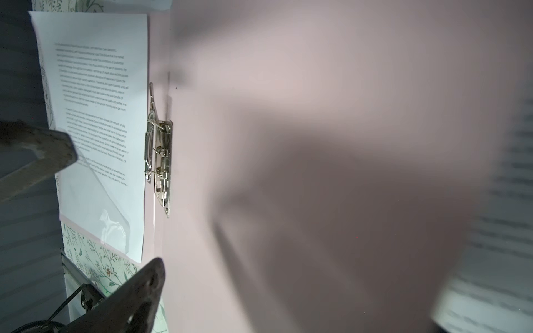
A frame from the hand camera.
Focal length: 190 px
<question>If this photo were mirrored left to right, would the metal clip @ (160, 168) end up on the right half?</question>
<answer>yes</answer>
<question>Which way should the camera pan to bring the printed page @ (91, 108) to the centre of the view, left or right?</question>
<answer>left</answer>
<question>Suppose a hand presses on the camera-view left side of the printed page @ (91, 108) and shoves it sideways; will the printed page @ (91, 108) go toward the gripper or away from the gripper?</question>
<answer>toward the gripper</answer>
